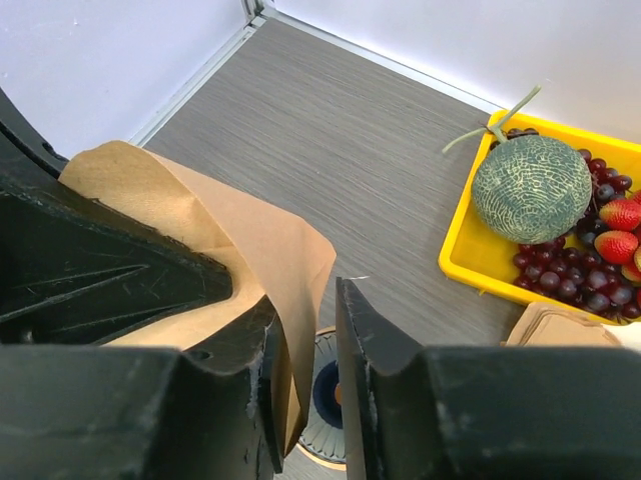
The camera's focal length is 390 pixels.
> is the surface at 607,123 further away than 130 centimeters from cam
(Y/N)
N
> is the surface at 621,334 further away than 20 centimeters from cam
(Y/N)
Y
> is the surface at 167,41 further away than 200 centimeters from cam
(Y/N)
N
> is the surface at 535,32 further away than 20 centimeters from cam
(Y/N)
Y
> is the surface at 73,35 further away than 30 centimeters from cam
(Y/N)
Y
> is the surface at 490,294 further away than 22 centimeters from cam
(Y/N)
Y
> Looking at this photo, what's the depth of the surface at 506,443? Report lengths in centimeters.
approx. 3.0 centimeters
